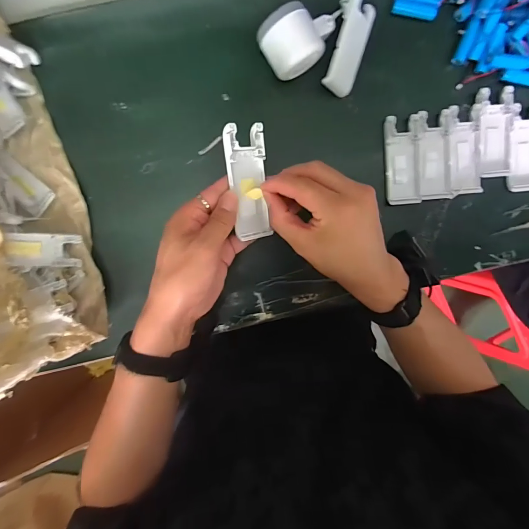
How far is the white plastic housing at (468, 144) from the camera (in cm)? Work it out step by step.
Endpoints: (455, 105), (462, 194)
Physical size ≈ 11.0 cm
Apparent size = √((462 − 455)² + (194 − 105)²) = 89 px
Focal length ≈ 340 px
Depth = focal length × physical size ÷ apparent size = 340 × 11.0 ÷ 89 = 42.0 cm
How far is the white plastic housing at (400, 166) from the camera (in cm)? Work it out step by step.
Endpoints: (395, 116), (401, 205)
Physical size ≈ 10.9 cm
Apparent size = √((401 − 395)² + (205 − 116)²) = 89 px
Depth = focal length × physical size ÷ apparent size = 340 × 10.9 ÷ 89 = 41.6 cm
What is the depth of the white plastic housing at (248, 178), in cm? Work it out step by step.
Endpoints: (234, 122), (245, 241)
Physical size ≈ 11.2 cm
Apparent size = √((245 − 234)² + (241 − 122)²) = 120 px
Depth = focal length × physical size ÷ apparent size = 340 × 11.2 ÷ 120 = 31.7 cm
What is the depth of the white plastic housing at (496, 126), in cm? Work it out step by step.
Endpoints: (488, 88), (488, 177)
Physical size ≈ 11.0 cm
Apparent size = 177 − 88 = 89 px
Depth = focal length × physical size ÷ apparent size = 340 × 11.0 ÷ 89 = 42.0 cm
